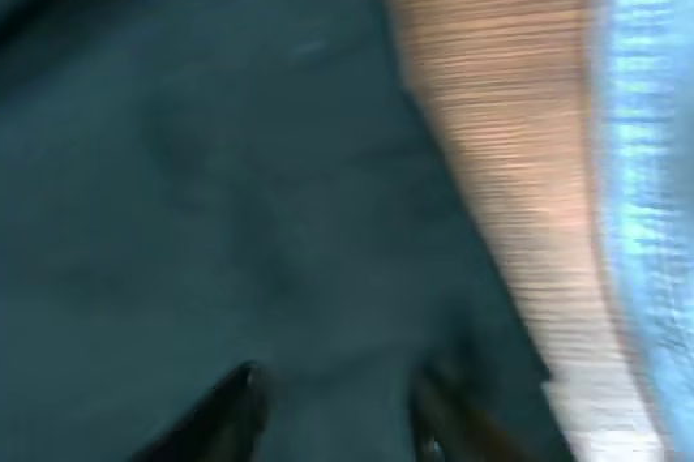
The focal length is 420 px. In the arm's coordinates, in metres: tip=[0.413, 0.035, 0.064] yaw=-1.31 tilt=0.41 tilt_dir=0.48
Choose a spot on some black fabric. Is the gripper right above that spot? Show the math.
Black fabric: at (184, 188)
Going straight down, the gripper lands at: (354, 309)
Gap right in the image ~ -0.071 m
Gap up in the image ~ 0.048 m
Image right, in the arm's axes = (cos(yaw), sin(yaw)) = (cos(-1.31), sin(-1.31)) = (0.258, -0.966)
Image up, in the arm's axes = (-sin(yaw), cos(yaw)) = (0.966, 0.258)
Move = gap right * image right + gap up * image up = -0.071 * (0.258, -0.966) + 0.048 * (0.966, 0.258) = (0.028, 0.081) m
New position = tip + move = (0.413, 0.035) + (0.028, 0.081) = (0.441, 0.116) m
Distance to move = sqrt(0.028**2 + 0.081**2) = 0.086 m
Lined up (within 0.02 m)? 0.086 >= 0.02, so no
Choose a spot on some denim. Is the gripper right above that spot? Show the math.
Denim: at (667, 188)
Going straight down, the gripper lands at: (354, 309)
Gap right in the image ~ 0.110 m
Gap up in the image ~ 0.047 m
Image right, in the arm's axes = (cos(yaw), sin(yaw)) = (cos(-1.31), sin(-1.31)) = (0.258, -0.966)
Image up, in the arm's axes = (-sin(yaw), cos(yaw)) = (0.966, 0.258)
Move = gap right * image right + gap up * image up = 0.110 * (0.258, -0.966) + 0.047 * (0.966, 0.258) = (0.074, -0.094) m
New position = tip + move = (0.413, 0.035) + (0.074, -0.094) = (0.487, -0.059) m
Distance to move = sqrt(0.074**2 + (-0.094)**2) = 0.120 m
Lined up (within 0.02 m)? 0.120 >= 0.02, so no
